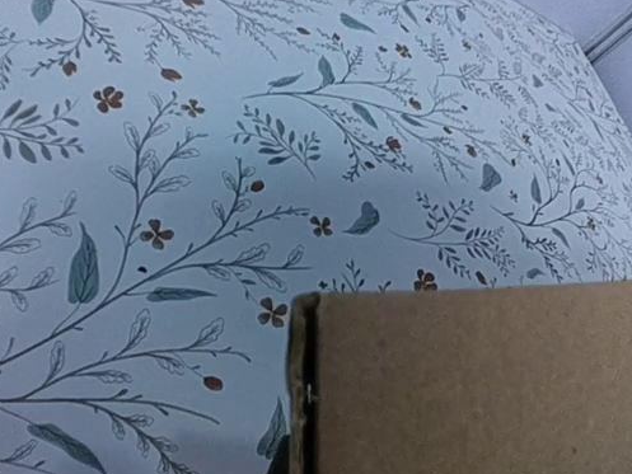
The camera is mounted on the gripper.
Q: quick q: pixel column 454, row 146 farther from cam than the cardboard at column 508, row 416?
A: yes
Q: Judge whether pixel column 187, row 170 lies more than 400 millimeters away from the camera.
A: no
Q: Find the distance between pixel column 510, row 223 and the camera. Roughly is fine.
A: about 298 millimeters
Q: Camera-to-pixel column 553, row 123 range? Roughly is fine.
A: about 411 millimeters
Q: How far from the camera would you say pixel column 146, row 317 is? Roughly is fine.
A: about 167 millimeters
Q: Estimate, in the real 3D scene, the distance from pixel column 206, row 24 to the cardboard at column 508, row 416. Roughly is fine.
A: about 270 millimeters
Q: Depth reading at pixel column 556, row 87? Roughly is fine.
A: about 466 millimeters
Q: depth from camera for pixel column 206, row 24
Roughly is fine.
A: about 247 millimeters
